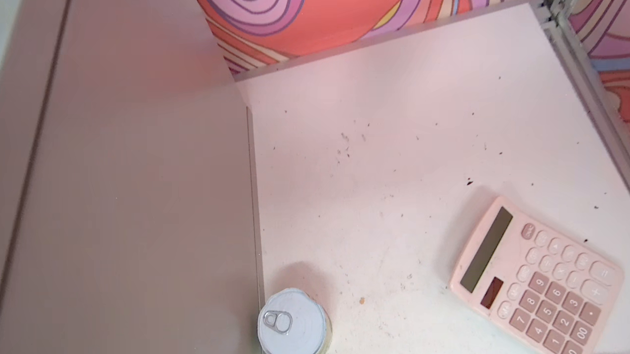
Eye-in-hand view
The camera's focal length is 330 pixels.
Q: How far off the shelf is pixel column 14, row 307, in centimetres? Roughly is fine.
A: About 32 cm
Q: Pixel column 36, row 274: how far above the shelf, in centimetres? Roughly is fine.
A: About 32 cm
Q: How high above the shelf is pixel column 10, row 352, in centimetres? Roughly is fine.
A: About 32 cm
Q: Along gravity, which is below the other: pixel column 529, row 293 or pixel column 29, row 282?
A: Pixel column 529, row 293
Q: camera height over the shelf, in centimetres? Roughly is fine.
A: About 42 cm
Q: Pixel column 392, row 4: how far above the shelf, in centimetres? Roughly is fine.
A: About 3 cm
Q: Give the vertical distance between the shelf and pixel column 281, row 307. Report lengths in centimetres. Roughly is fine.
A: About 6 cm
